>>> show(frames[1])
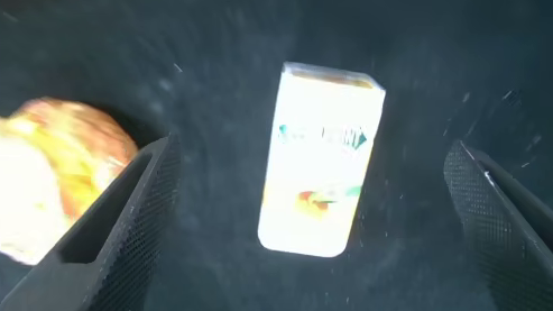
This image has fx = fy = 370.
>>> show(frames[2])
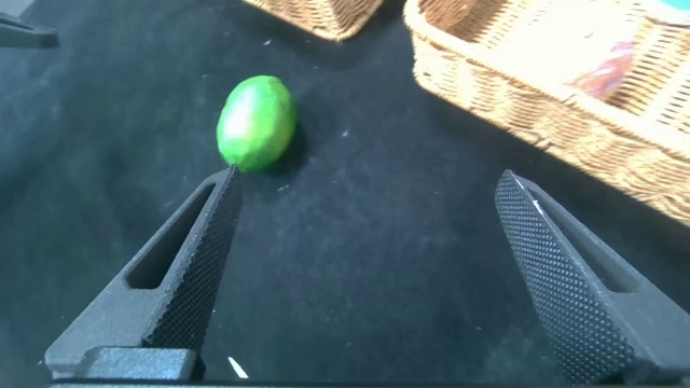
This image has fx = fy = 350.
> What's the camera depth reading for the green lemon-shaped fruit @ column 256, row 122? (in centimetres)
27.7 cm.
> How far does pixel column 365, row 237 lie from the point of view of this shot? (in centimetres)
27.2 cm.
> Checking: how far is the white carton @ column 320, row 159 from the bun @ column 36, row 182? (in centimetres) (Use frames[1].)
11.5 cm.
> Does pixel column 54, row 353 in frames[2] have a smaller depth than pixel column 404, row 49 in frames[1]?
Yes.
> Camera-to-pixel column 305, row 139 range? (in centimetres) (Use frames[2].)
32.2 cm.
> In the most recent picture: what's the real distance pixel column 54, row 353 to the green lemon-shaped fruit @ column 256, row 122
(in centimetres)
23.1 cm.
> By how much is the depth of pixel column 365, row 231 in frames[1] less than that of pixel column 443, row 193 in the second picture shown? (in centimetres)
6.5 cm.
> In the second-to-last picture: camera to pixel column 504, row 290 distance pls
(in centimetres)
9.0 cm.
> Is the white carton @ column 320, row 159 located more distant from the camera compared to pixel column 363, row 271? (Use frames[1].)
No.
